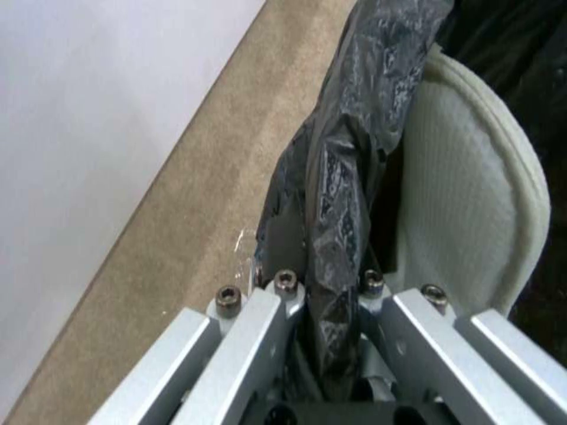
Q1. In the actual world, the point at (42, 385) is how far from the point at (58, 23) (cm)? Reply in plain English.
A1. Around 36.7 centimeters.

Q2. Does the point at (37, 290) appear closer to the camera than the point at (119, 140) in this picture? Reply YES or NO.
A2. YES

Q3. Can you tell how far the point at (82, 209) is from the camera (cm)? Reply in plain English.
A3. Around 39.8 centimeters.

Q4. What depth would a depth sensor at the camera report for the point at (234, 141) (cm)? Reply in plain English.
A4. Somewhere near 62.0 centimeters.

Q5. distance camera the point at (175, 164)
Use cm. Reply in plain English.
A5. The camera is 57.6 centimeters from the point at (175, 164).

